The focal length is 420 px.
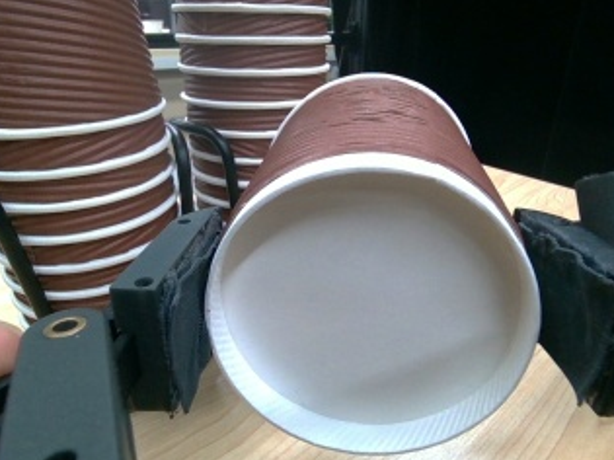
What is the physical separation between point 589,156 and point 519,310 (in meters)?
1.279

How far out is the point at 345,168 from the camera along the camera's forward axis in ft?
0.244

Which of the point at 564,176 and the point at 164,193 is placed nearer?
the point at 164,193

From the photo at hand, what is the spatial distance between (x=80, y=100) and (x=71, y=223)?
50 millimetres

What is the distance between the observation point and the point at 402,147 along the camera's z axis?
0.081 m

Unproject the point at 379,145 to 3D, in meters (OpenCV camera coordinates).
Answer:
(0.014, -0.016, 0.081)

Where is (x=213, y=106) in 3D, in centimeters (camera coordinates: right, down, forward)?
(-4.9, -6.5, 22.6)

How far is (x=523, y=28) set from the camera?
118.0cm

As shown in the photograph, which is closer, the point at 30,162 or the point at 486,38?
the point at 30,162

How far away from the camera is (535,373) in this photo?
0.238 m

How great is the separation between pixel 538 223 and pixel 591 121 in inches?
49.07

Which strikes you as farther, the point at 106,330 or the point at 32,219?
the point at 32,219

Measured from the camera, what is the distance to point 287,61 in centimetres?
21.9

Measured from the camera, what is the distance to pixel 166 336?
77 millimetres

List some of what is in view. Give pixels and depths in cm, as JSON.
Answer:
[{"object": "cup", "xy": [369, 289], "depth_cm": 8.5}]

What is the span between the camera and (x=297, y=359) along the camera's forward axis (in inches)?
3.62

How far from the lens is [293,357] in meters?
0.092

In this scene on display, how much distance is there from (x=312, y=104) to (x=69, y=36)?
0.315 ft
